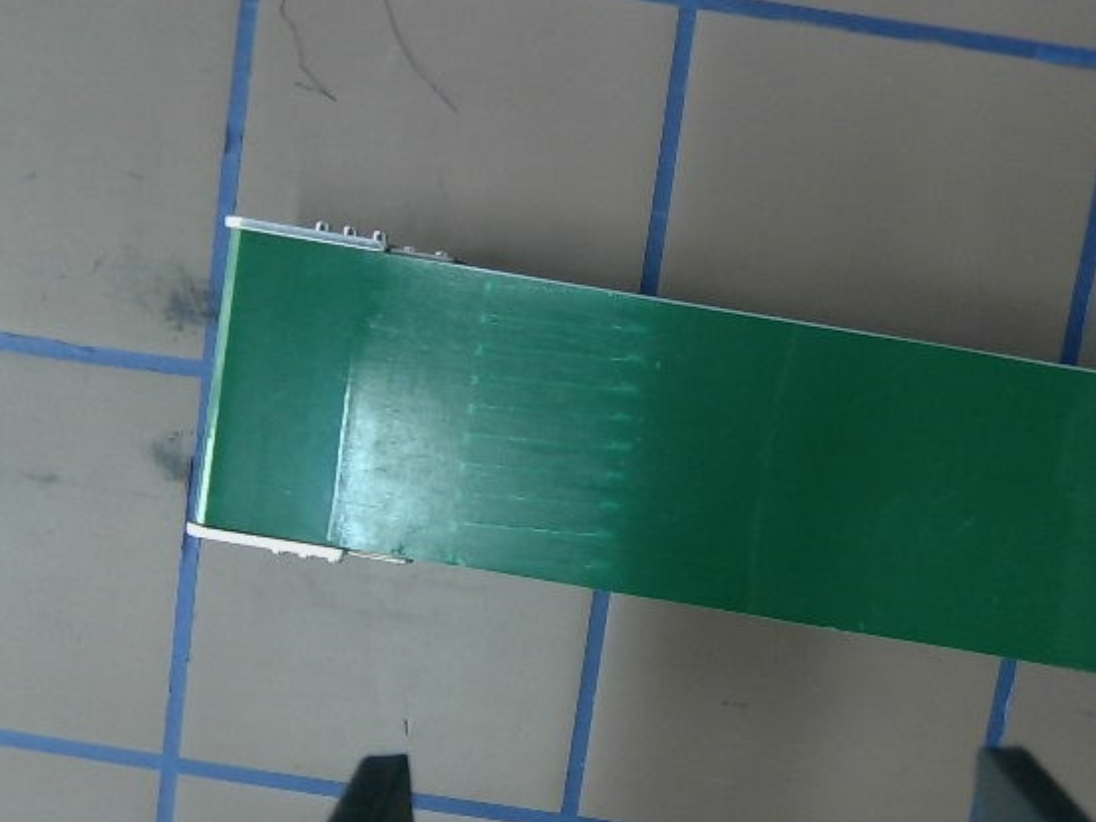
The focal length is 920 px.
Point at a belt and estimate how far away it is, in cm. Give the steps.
Position in the image: (770, 478)
Edges: (714, 608), (760, 317)
Size in the image = √((760 - 714)² + (608 - 317)²) = 295 px
True size ≈ 14.6 cm
Distance = focal length · true size / size in the image = 920 · 14.6 / 295 = 45.5 cm
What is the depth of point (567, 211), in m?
0.518
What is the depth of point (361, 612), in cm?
53.9
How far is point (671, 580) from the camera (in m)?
0.458
